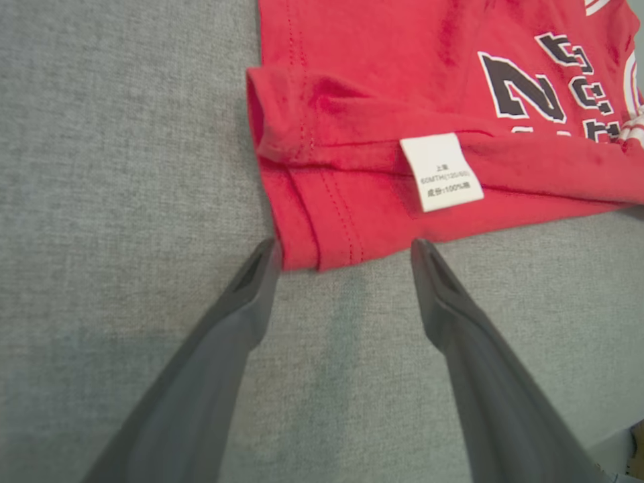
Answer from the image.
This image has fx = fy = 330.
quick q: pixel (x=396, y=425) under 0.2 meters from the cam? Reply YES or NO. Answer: YES
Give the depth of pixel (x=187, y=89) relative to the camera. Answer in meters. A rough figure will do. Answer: approximately 0.11 meters
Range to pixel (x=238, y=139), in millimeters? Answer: approximately 119 millimeters
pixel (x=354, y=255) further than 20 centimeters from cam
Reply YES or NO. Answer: NO
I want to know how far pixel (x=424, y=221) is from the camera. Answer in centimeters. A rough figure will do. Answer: approximately 14 centimeters
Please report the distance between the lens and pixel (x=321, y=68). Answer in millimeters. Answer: approximately 135 millimeters
